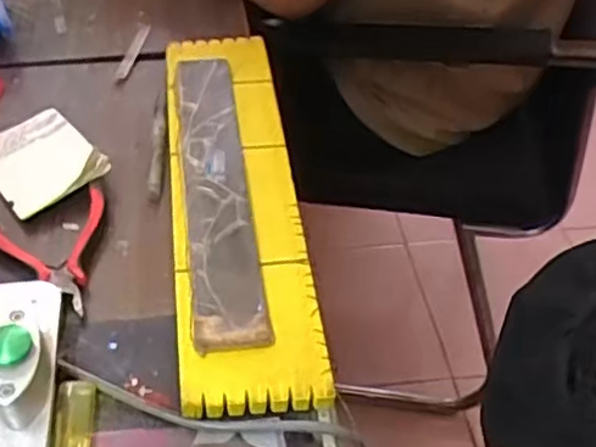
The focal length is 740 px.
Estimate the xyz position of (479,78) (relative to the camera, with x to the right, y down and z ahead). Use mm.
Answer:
(174, -139, 749)

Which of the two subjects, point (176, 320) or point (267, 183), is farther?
point (267, 183)

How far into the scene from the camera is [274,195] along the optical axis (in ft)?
1.59

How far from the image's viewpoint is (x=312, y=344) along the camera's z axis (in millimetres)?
407

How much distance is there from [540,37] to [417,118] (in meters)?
0.15

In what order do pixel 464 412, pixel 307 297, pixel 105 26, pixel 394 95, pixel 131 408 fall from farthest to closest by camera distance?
pixel 464 412, pixel 394 95, pixel 105 26, pixel 307 297, pixel 131 408

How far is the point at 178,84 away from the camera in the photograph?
0.55 m

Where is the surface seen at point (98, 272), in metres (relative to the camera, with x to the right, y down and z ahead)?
(-0.125, 0.030, 0.451)

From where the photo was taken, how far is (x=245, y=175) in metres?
0.49

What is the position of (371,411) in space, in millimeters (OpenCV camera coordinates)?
(110, 283, 1113)

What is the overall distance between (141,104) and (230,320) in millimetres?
224

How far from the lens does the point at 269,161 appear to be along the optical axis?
1.656 ft

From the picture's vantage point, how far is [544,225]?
34.49 inches

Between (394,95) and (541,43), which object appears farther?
(394,95)

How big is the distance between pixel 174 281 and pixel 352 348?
1.19 metres

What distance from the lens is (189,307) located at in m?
0.41

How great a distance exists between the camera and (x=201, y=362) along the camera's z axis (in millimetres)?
390

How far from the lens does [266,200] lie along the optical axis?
1.574 feet

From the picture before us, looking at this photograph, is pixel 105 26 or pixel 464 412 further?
pixel 464 412

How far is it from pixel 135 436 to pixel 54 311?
8.7cm

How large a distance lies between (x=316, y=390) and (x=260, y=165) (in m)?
0.18

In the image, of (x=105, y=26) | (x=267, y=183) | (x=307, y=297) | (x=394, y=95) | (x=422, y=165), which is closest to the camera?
(x=307, y=297)

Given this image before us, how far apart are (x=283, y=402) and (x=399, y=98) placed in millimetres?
455
